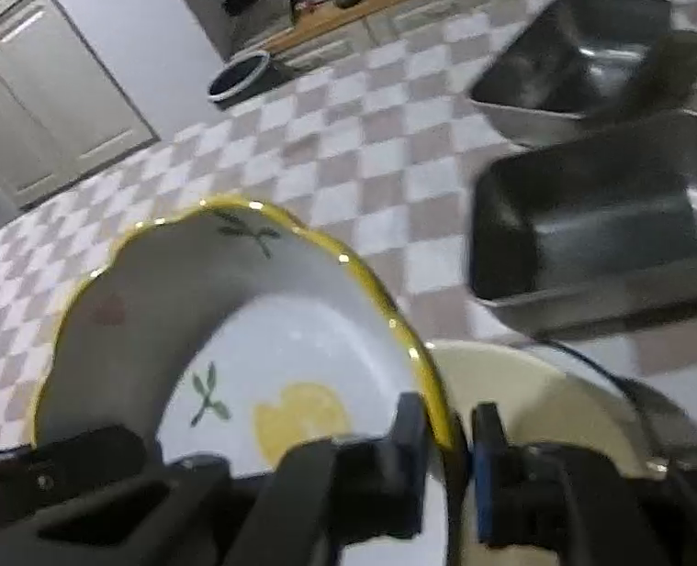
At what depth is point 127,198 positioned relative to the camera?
67.5cm

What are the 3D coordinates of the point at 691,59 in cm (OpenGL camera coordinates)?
(22.6, 15.1, -39.9)

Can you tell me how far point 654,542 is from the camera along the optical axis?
0.07 metres

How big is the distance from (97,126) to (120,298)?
8.499ft

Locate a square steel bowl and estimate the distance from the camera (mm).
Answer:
(573,67), 452 mm

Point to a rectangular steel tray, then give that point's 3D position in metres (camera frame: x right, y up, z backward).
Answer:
(610, 223), at (0.139, 0.032, -0.346)

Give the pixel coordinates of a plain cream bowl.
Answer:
(532,397)

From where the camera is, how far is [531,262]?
0.35m

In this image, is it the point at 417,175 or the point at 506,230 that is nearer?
the point at 506,230

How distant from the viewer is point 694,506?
0.07 meters

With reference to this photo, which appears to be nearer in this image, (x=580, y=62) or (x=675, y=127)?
(x=675, y=127)

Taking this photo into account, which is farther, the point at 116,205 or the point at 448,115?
the point at 116,205

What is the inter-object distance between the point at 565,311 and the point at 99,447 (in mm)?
205

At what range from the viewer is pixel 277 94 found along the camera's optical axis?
649mm

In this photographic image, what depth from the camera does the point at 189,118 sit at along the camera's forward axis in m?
2.44

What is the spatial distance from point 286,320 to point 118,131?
258.8cm

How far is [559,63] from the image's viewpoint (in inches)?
17.81

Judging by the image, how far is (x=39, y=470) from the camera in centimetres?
17.0

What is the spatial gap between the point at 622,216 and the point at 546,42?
16.9cm

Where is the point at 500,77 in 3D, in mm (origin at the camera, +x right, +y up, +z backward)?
(98, 136, -429)
